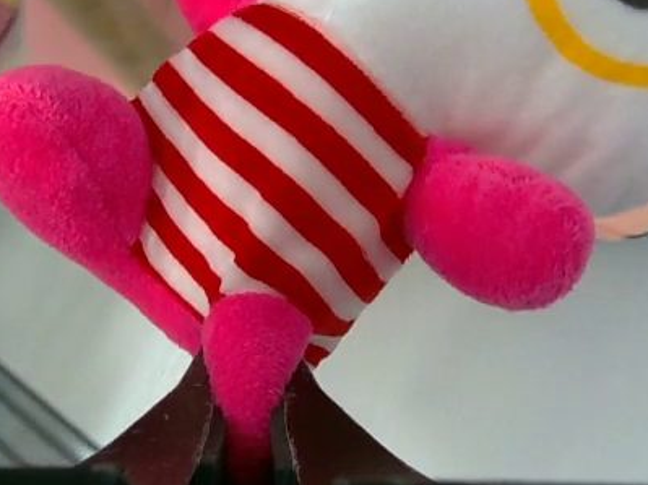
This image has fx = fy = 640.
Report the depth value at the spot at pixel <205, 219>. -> about 12.5 centimeters
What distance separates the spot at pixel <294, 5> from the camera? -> about 12.5 centimeters
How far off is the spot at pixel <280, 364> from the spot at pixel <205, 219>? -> about 3.3 centimeters
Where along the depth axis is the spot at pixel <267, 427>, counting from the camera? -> about 9.2 centimeters
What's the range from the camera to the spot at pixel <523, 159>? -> about 13.0 centimeters
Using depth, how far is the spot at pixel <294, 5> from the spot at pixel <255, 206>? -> about 4.0 centimeters
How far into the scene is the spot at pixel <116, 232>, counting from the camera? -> about 12.9 centimeters
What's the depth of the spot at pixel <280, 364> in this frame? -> about 11.2 centimeters
